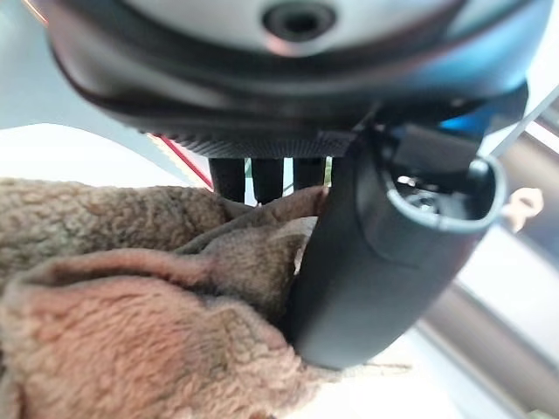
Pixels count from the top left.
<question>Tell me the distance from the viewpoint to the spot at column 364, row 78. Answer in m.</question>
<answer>It's roughly 0.05m from the lens.</answer>
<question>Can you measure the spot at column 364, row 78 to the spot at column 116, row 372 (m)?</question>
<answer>~0.09m</answer>
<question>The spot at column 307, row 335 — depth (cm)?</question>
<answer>8cm from the camera.</answer>
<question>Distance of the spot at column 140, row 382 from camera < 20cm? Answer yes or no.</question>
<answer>yes</answer>
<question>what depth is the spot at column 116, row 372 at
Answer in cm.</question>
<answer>The camera is 7cm from the spot at column 116, row 372.</answer>
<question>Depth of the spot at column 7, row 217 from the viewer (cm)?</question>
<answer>The camera is 7cm from the spot at column 7, row 217.</answer>
